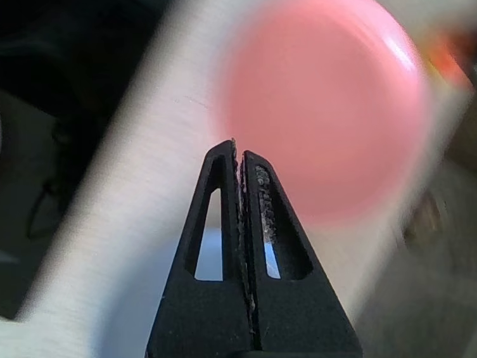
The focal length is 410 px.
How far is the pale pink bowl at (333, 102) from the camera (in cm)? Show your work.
Physical size: about 20.7 cm
Opposite edges: (255, 13), (403, 181)
Size in the image = sqrt((403 - 255)^2 + (181 - 13)^2) = 224 px
Depth = focal length * physical size / size in the image = 410 * 20.7 / 224 = 37.9 cm
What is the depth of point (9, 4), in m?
0.314
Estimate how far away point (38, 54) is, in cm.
32.1
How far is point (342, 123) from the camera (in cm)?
38.4
